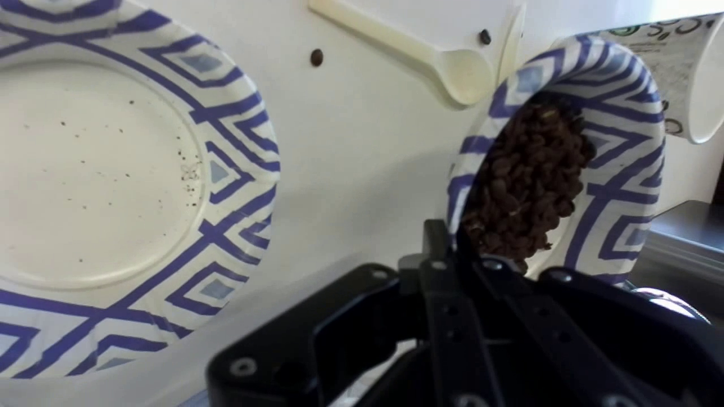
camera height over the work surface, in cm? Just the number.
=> 21.4
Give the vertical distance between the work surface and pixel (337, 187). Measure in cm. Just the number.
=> 0.0
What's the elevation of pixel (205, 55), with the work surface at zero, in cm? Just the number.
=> 3.7
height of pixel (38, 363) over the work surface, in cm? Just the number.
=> 3.9
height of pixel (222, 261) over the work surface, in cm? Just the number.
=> 2.8
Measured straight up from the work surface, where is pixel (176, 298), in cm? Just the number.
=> 2.6
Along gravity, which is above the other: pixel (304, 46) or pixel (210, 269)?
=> pixel (210, 269)
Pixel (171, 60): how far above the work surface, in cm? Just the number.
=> 2.7
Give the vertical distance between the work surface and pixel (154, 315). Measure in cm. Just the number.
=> 2.9
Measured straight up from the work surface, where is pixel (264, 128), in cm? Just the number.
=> 3.7
